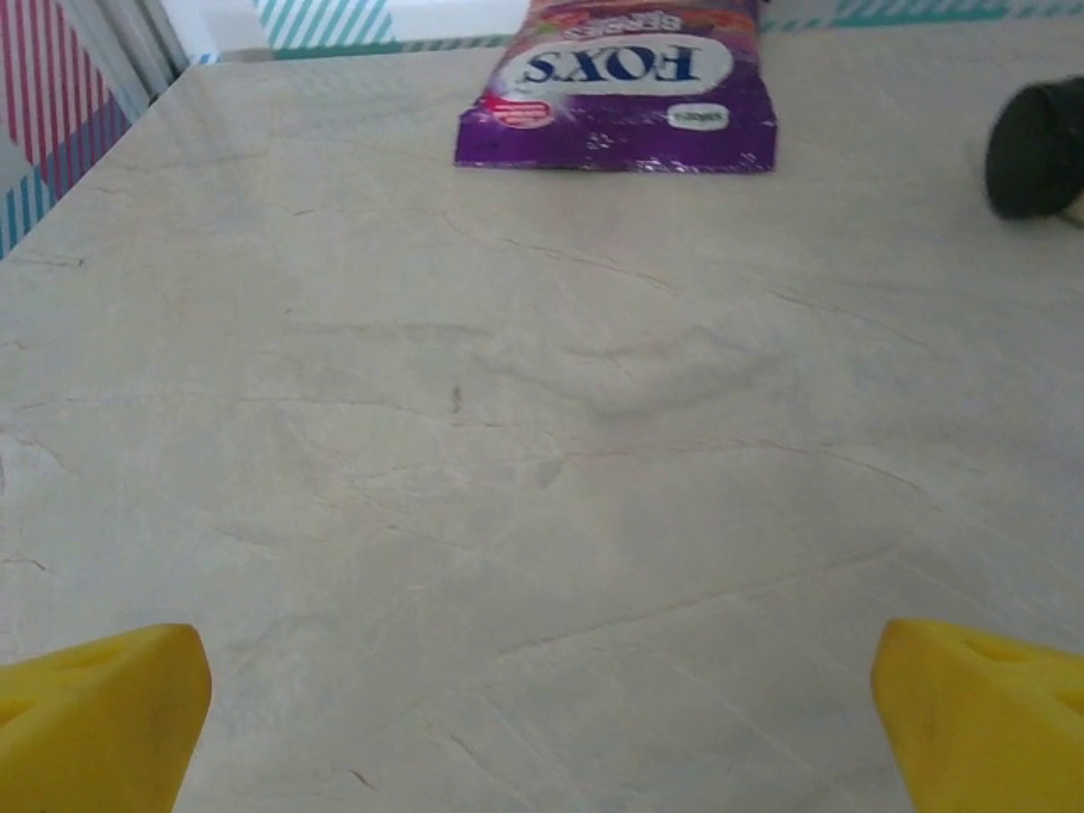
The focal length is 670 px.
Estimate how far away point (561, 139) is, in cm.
28.7
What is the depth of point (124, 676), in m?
0.076
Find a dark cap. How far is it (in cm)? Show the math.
Pixel: (1037, 139)
Edges: (1034, 85), (1034, 215)
Size in pixels = 215 - 85 = 130 px
Physical size: about 4.3 cm
Depth = focal length * physical size / size in pixels = 670 * 4.3 / 130 = 22.2 cm
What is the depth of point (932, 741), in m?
0.081
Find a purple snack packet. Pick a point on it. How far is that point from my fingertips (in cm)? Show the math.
Where the fingertips would meet: pixel (538, 660), depth: about 9.3 cm
Purple snack packet: pixel (634, 85), depth: about 28.2 cm
Forward = object depth - fingertip depth = 28.2 - 9.3 = 18.9 cm
Right of the fingertips: about 4.3 cm
Down from the fingertips: about -17.3 cm
Total distance = sqrt(forward^2 + right^2 + down^2) = sqrt(18.9^2 + 4.3^2 + (-17.3)^2) = 26.0 cm
